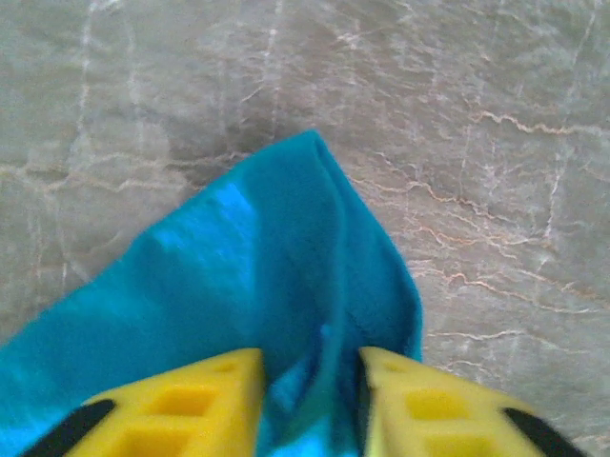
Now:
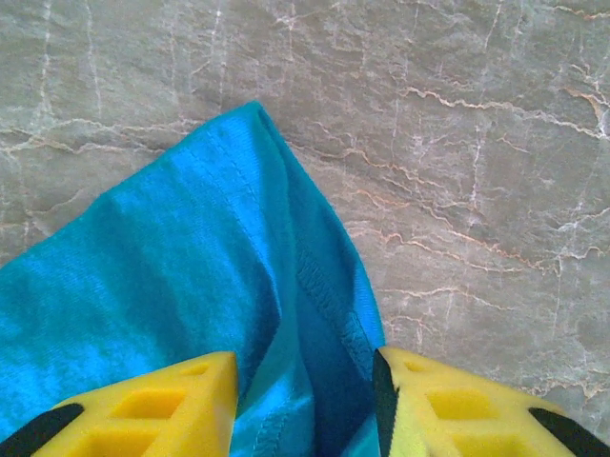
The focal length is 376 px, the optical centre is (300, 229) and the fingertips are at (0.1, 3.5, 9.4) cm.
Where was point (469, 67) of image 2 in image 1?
[553, 86]
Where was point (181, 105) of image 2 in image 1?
[230, 136]
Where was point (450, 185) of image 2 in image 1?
[522, 219]
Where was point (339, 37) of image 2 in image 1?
[408, 56]
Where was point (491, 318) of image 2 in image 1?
[558, 363]
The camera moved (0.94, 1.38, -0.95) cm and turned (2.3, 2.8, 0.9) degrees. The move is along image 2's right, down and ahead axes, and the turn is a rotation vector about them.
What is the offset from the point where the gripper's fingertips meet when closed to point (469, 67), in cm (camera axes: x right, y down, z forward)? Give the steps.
Match in image 1: (553, 86)
Lens distortion: small
Corrected for the turn = (553, 86) rotated by (-2.3, -2.8, -0.9) degrees = (522, 103)
Shift in x = 522 - 469 = 53 px
Pixels from centre = 522 - 300 = 222 px
Depth = (focal length * move right - pixels from centre * move ahead) / shift = (376 * 0.94 - 222 * (-0.95)) / 53 = (353.44 - (-210.9)) / 53 = 564.34 / 53 = 10.6 cm
Right of the camera = (x - centre x) * depth / focal length = (469 - 300) * 10.6 / 376 = 4.8 cm
Down from the camera = (y - centre y) * depth / focal length = (67 - 229) * 10.6 / 376 = -4.6 cm
Offset = (right, down, depth) - fingertips = (4.8, -4.6, 10.6) - (0.1, 3.5, 9.4) = (4.7, -8.1, 1.2) cm
Would the fingertips close on that exact spot? no
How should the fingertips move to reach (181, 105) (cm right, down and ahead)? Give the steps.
Match in image 1: (230, 136)
Lens distortion: small
Corrected for the turn = (230, 136) rotated by (-2.3, -2.8, -0.9) degrees = (210, 152)
Shift in y = 152 - 105 = 47 px
Pixels from centre = 152 - 229 = -77 px
Depth = (focal length * move down - pixels from centre * move ahead) / shift = (376 * 1.38 - (-77) * (-0.95)) / 47 = (518.88 - 73.15) / 47 = 445.73 / 47 = 9.5 cm
Right of the camera = (x - centre x) * depth / focal length = (181 - 300) * 9.5 / 376 = -3.0 cm
Down from the camera = (y - centre y) * depth / focal length = (105 - 229) * 9.5 / 376 = -3.1 cm
Offset = (right, down, depth) - fingertips = (-3.0, -3.1, 9.5) - (0.1, 3.5, 9.4) = (-3.1, -6.6, 0.1) cm
Would the fingertips close on that exact spot? no
